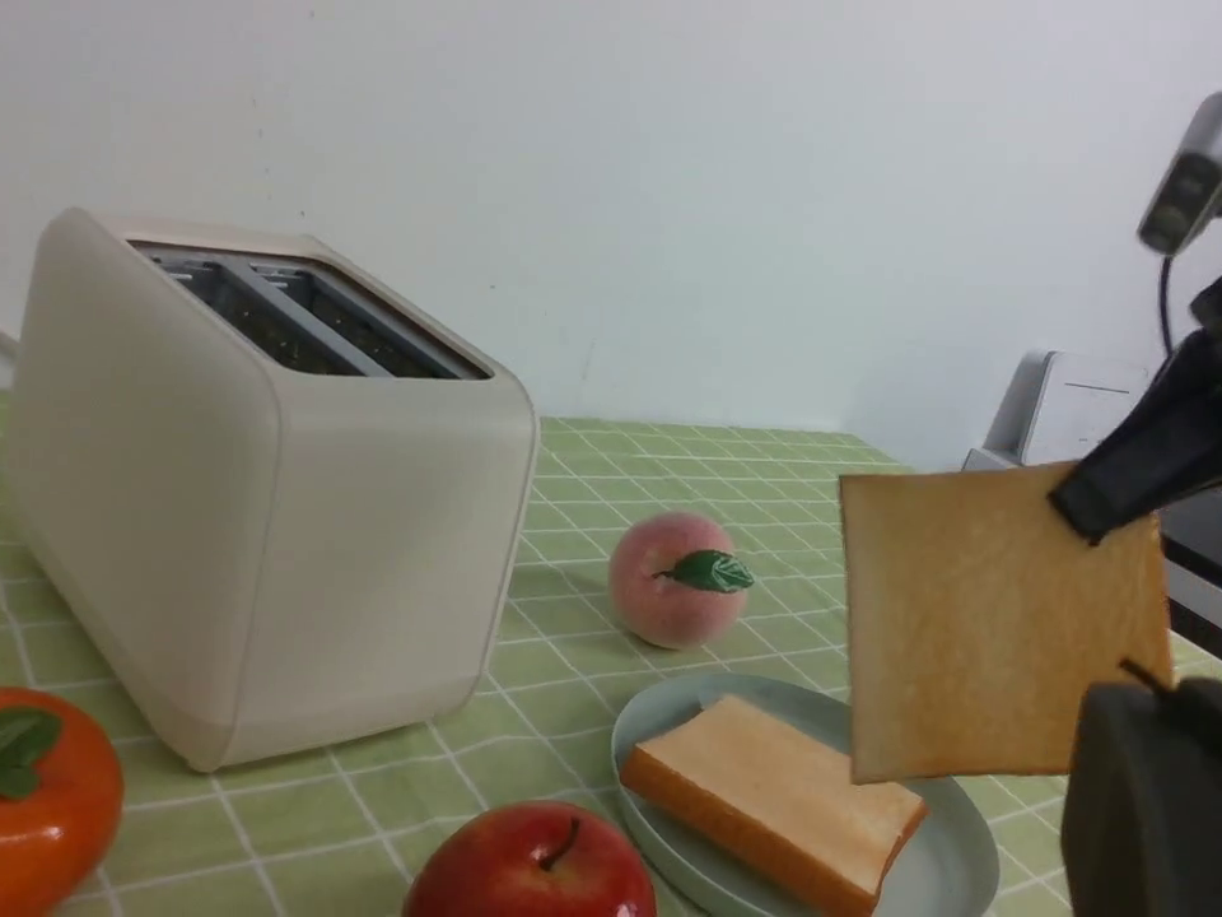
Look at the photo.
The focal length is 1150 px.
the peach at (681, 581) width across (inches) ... 2.8
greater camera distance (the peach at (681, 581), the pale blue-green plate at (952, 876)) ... peach
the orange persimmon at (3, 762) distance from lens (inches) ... 13.5
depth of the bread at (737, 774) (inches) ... 19.6
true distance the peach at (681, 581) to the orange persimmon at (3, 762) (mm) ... 342
